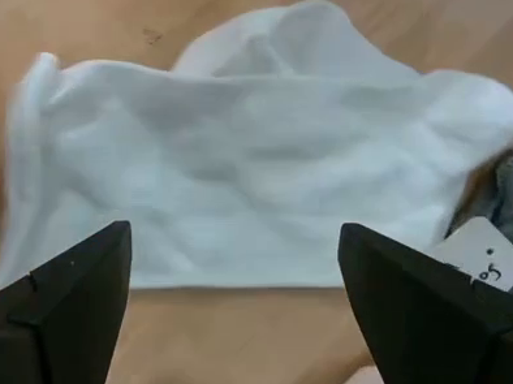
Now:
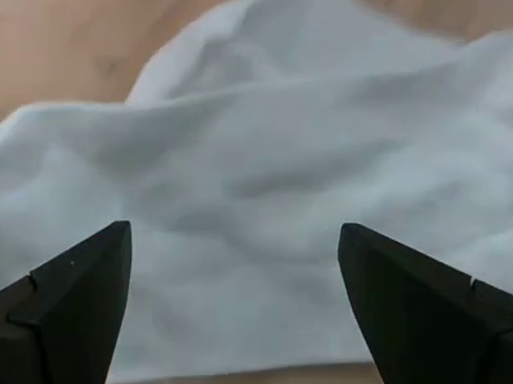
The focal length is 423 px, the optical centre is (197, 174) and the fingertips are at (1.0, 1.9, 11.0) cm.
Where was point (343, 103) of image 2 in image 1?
[334, 101]
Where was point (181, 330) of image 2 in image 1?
[194, 252]
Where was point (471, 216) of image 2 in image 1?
[405, 195]
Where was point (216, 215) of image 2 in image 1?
[229, 170]
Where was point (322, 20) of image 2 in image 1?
[331, 36]
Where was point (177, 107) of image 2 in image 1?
[215, 83]
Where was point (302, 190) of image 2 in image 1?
[295, 160]
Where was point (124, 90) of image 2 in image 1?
[168, 60]
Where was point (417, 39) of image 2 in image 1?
[393, 64]
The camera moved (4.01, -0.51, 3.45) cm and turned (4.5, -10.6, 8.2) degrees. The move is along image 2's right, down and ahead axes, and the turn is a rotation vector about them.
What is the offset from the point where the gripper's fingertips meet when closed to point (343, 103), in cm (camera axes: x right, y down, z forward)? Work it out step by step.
Match in image 1: (334, 101)
Lens distortion: small
Corrected for the turn = (334, 101) rotated by (-4.5, 10.6, -8.2) degrees = (414, 105)
Disparity in x = 414 - 343 = 71 px
Pixels from centre = 414 - 197 = 217 px
Depth = (focal length · move right - pixels from centre · move ahead) / disparity = (423 · 4.01 - 217 · 3.45) / 71 = (1696.23 - 748.65) / 71 = 947.58 / 71 = 13.3 cm
Right of the camera = (x - centre x) · depth / focal length = (343 - 197) · 13.3 / 423 = 4.6 cm
Down from the camera = (y - centre y) · depth / focal length = (103 - 174) · 13.3 / 423 = -2.2 cm
From the fingertips = (right, down, depth) - fingertips = (4.6, -2.2, 13.3) - (1.0, 1.9, 11.0) = (3.6, -4.1, 2.3) cm
Between the fingers? no
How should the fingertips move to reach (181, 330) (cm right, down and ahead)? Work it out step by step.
Match in image 1: (194, 252)
Lens distortion: small
Corrected for the turn = (194, 252) rotated by (-4.5, 10.6, -8.2) degrees = (288, 283)
Disparity in x = 288 - 181 = 107 px
Pixels from centre = 288 - 197 = 91 px
Depth = (focal length · move right - pixels from centre · move ahead) / disparity = (423 · 4.01 - 91 · 3.45) / 107 = (1696.23 - 313.95) / 107 = 1382.28 / 107 = 12.9 cm
Right of the camera = (x - centre x) · depth / focal length = (181 - 197) · 12.9 / 423 = -0.5 cm
Down from the camera = (y - centre y) · depth / focal length = (330 - 174) · 12.9 / 423 = 4.8 cm
From the fingertips = (right, down, depth) - fingertips = (-0.5, 4.8, 12.9) - (1.0, 1.9, 11.0) = (-1.5, 2.9, 1.9) cm
Between the fingers? no
